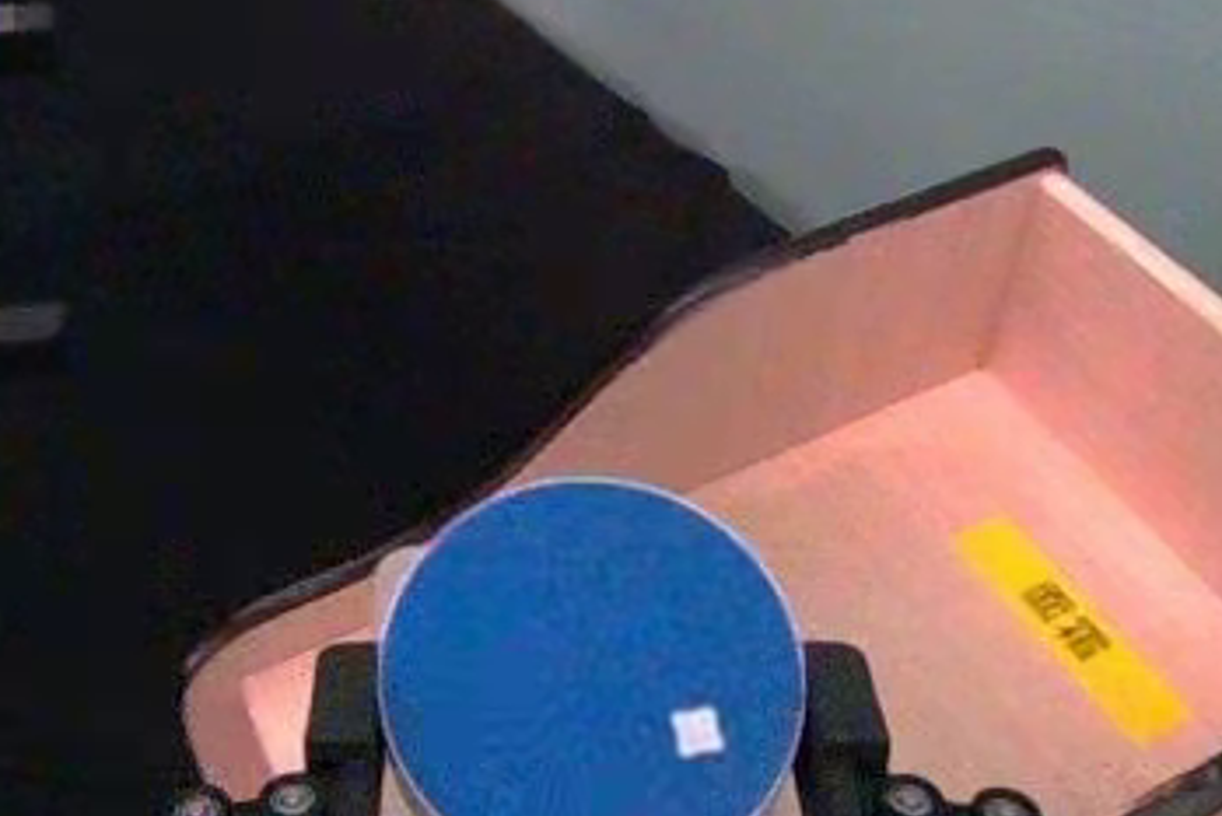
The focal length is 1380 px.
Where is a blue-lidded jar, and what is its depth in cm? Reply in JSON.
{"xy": [589, 684], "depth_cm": 14.9}
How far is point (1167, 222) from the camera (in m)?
0.34
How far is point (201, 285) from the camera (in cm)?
45.4
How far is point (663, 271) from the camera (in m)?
0.46
